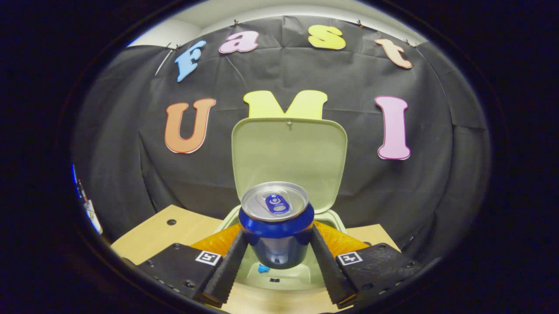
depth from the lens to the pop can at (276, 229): 93 millimeters
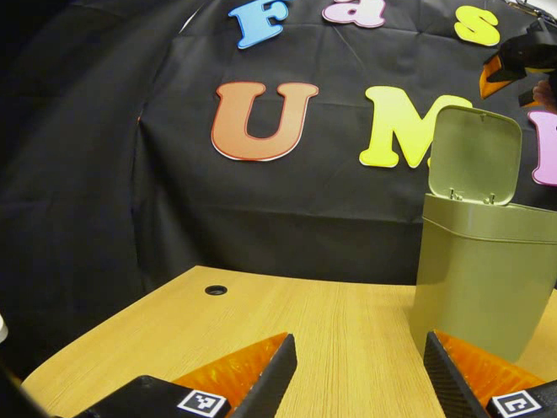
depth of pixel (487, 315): 211 millimeters
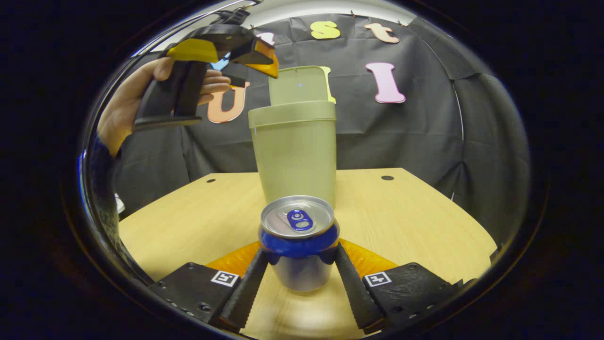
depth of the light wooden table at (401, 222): 281 millimeters
